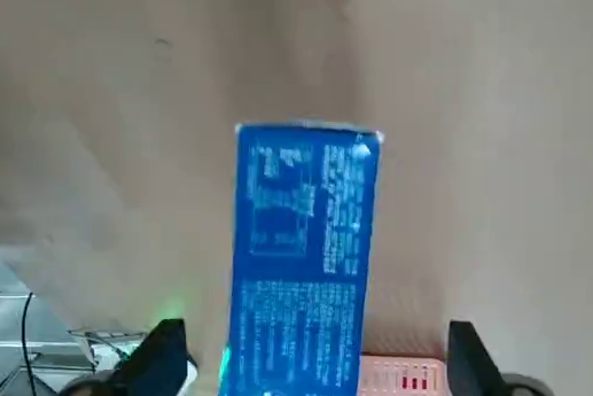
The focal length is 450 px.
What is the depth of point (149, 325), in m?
0.870
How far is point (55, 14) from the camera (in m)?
0.481
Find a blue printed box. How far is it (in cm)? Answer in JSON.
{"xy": [304, 194], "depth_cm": 19.7}
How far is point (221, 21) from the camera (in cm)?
45.9
